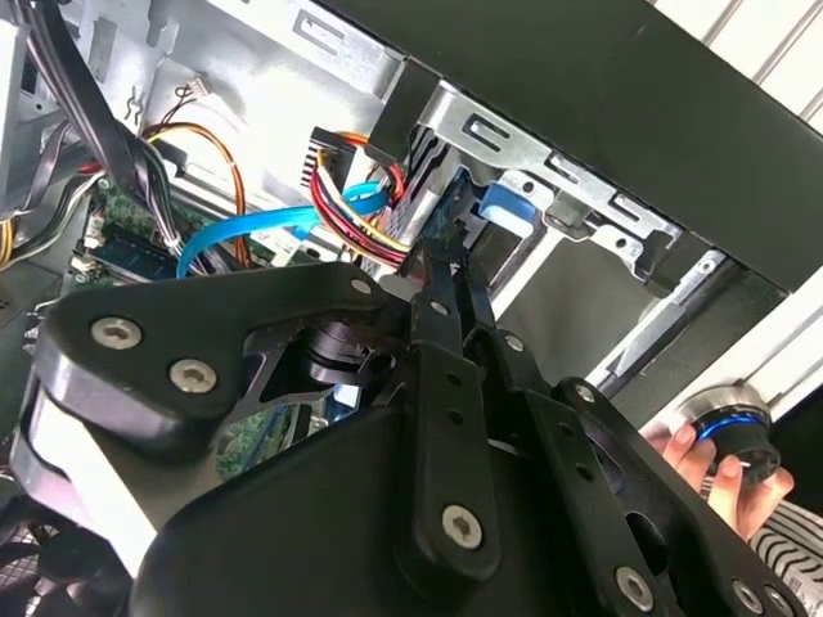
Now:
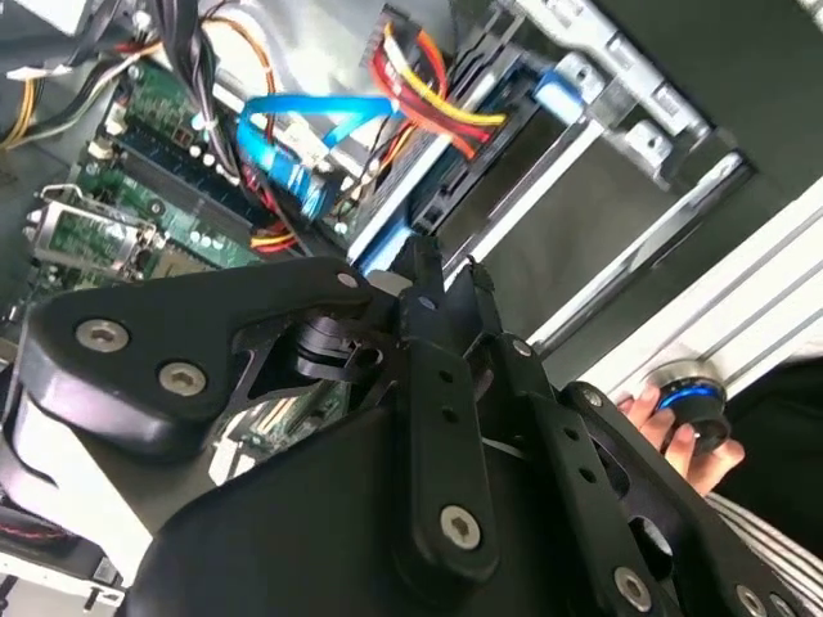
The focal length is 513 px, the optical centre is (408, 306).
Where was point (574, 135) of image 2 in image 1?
[533, 242]
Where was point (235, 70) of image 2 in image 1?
[205, 164]
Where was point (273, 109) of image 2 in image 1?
[220, 239]
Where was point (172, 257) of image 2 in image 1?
hidden
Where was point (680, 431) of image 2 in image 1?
[725, 464]
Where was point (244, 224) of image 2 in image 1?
hidden
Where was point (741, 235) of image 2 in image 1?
[737, 333]
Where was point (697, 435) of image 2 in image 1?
[745, 465]
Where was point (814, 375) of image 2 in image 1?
out of view
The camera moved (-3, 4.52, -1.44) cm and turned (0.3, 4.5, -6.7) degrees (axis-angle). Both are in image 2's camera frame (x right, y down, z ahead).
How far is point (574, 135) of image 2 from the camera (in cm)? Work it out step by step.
Same point in image 1: (533, 242)
Lens distortion: small
Corrected for the turn = (533, 242) rotated by (-0.3, -4.5, 6.7) degrees = (497, 258)
Parallax in y = 258 - 135 = 123 px
Pixels from centre = 258 - 306 = -48 px
Depth = (focal length * move down - pixels from centre * move ahead) / parallax = (513 * 4.52 - (-48) * (-1.44)) / 123 = (2318.76 - 69.12) / 123 = 2249.64 / 123 = 18.3 cm
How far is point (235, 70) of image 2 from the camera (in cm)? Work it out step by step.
Same point in image 1: (205, 164)
Lens distortion: small
Corrected for the turn = (205, 164) rotated by (-0.3, -4.5, 6.7) degrees = (176, 136)
Parallax in y = 136 - 70 = 66 px
Pixels from centre = 136 - 306 = -170 px
Depth = (focal length * move down - pixels from centre * move ahead) / parallax = (513 * 4.52 - (-170) * (-1.44)) / 66 = (2318.76 - 244.8) / 66 = 2073.96 / 66 = 31.4 cm
